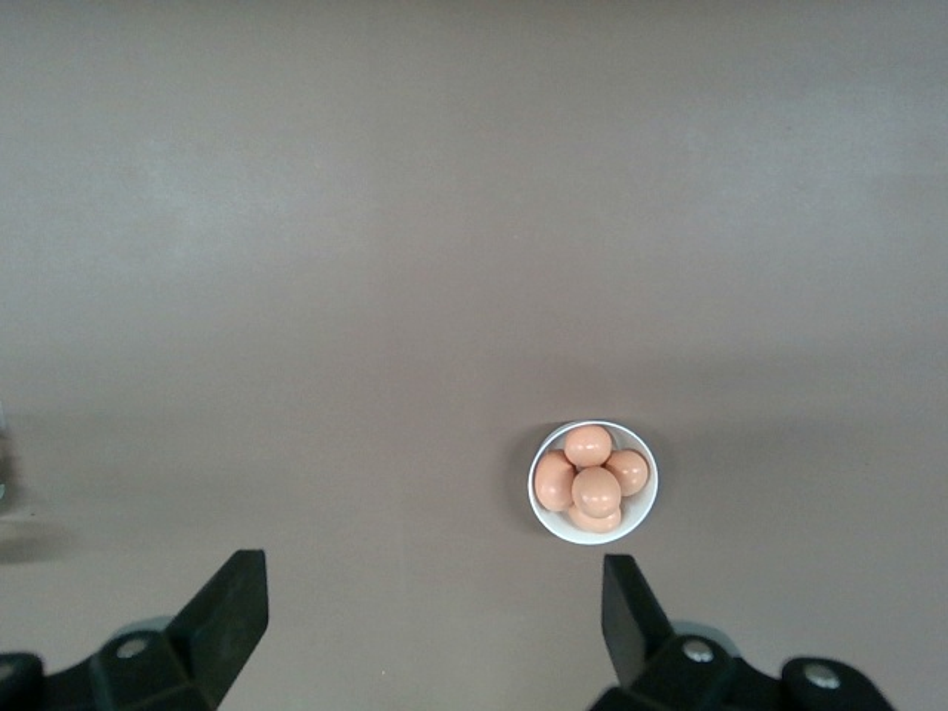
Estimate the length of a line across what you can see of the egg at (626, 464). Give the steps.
Real size ≈ 3.7 cm
Endpoints: (618, 452), (641, 488)
Apparent size = sqrt((641 - 618)^2 + (488 - 452)^2) = 43 px
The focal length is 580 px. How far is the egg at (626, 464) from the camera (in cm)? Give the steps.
Depth = focal length * real size / apparent size = 580 * 3.7 / 43 = 49.9 cm
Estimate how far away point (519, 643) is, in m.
0.59
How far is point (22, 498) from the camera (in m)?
0.56
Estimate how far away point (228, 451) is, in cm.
55.7
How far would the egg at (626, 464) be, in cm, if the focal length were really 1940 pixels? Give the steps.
Depth = focal length * real size / apparent size = 1940 * 3.7 / 43 = 166.9 cm
